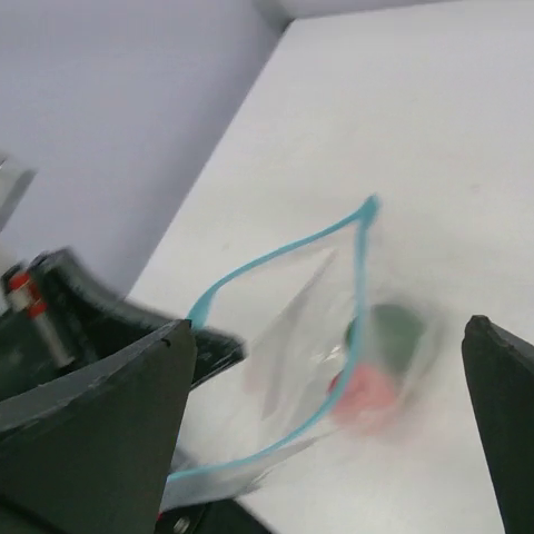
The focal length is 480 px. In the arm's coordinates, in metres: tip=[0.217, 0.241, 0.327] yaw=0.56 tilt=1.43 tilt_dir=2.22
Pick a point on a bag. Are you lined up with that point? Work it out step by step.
Bag: pixel (336, 328)
Spot straight below the gripper: (525, 454)
Offset right in the picture ≈ -0.173 m
Offset up in the picture ≈ 0.146 m
Picture right, in the arm's axes = (cos(yaw), sin(yaw)) = (cos(0.56), sin(0.56)) = (0.847, 0.531)
Picture up, in the arm's axes = (-sin(yaw), cos(yaw)) = (-0.531, 0.847)
Move = offset right · picture right + offset up · picture up = -0.173 · (0.847, 0.531) + 0.146 · (-0.531, 0.847) = (-0.224, 0.032) m
Target = tip + move = (0.217, 0.241) + (-0.224, 0.032) = (-0.007, 0.273) m
Length of the move = √((-0.224)² + 0.032²) = 0.226 m
Lined up (within 0.02 m)? 0.226 ≥ 0.02, so no
